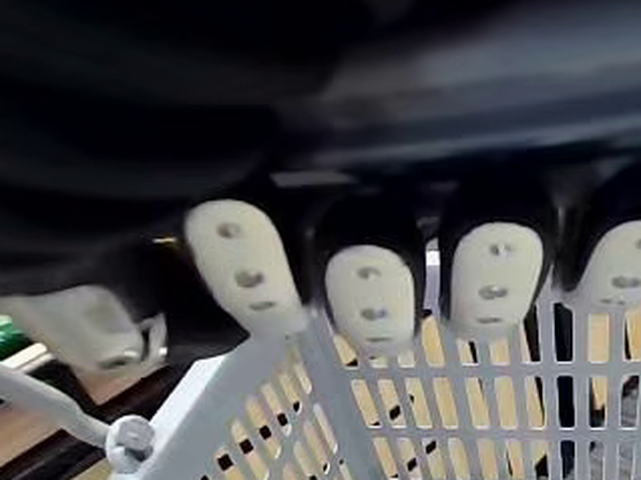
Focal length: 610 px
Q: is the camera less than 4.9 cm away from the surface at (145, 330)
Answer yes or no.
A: no
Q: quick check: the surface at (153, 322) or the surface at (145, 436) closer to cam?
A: The surface at (153, 322) is closer.
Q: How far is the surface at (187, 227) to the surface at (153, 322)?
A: About 2.2 cm apart.
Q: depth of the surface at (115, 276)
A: 8.6 cm.
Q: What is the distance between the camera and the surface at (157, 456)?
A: Looks like 20.6 cm.
